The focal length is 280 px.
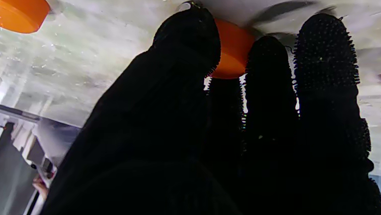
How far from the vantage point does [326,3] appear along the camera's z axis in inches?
3.28

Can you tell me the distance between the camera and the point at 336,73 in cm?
9.5

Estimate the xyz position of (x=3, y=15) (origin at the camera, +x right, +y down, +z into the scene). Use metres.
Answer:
(-0.084, -0.042, 0.127)

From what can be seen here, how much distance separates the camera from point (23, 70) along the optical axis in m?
0.303

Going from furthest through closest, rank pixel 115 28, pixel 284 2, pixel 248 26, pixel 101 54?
pixel 101 54
pixel 115 28
pixel 248 26
pixel 284 2

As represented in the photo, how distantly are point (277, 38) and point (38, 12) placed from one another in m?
0.112

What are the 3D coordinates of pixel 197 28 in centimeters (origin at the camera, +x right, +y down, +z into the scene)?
(0.2, -2.7, 9.2)

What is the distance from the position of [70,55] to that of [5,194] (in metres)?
1.906

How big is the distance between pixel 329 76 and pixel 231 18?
0.143 feet

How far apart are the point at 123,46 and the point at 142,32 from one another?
0.090 feet

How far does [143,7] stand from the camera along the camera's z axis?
11.4 cm

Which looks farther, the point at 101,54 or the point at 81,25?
the point at 101,54

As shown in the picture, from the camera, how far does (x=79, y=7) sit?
0.129 m

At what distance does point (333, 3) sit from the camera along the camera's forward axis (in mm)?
82

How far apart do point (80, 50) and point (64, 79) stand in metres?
0.120

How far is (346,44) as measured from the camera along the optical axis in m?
0.093

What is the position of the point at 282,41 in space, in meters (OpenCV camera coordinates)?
(0.043, -0.030, 0.123)

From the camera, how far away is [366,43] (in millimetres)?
97

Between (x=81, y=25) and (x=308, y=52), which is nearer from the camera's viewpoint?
(x=308, y=52)

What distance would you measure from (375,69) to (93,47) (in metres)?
0.157

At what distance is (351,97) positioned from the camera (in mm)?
96

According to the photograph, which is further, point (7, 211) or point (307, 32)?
point (7, 211)

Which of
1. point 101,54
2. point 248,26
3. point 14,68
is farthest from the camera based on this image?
point 14,68
